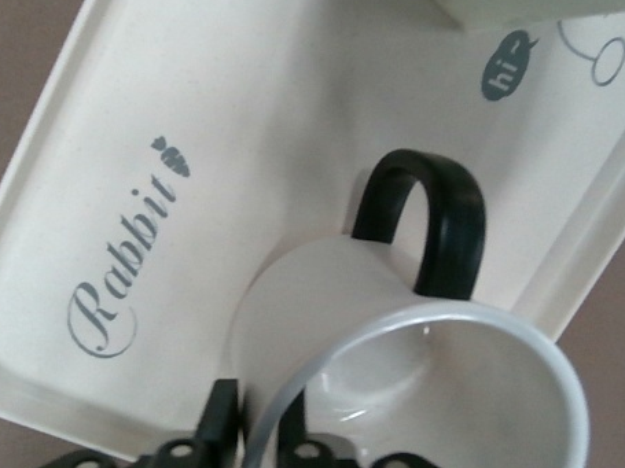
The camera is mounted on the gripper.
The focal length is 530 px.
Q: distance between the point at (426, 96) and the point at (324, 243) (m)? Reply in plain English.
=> I get 0.067 meters.
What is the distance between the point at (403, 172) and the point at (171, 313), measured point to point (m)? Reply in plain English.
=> That's roughly 0.102 meters.
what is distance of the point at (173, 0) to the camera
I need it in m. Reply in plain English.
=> The point at (173, 0) sits about 0.173 meters away.
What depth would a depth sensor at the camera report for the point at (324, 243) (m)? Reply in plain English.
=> 0.202 meters or so.
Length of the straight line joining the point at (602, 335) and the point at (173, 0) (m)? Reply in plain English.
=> It's about 0.232 meters.
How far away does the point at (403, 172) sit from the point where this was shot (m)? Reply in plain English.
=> I'd estimate 0.169 meters.
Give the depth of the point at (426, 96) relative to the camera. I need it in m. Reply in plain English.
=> About 0.201 meters.
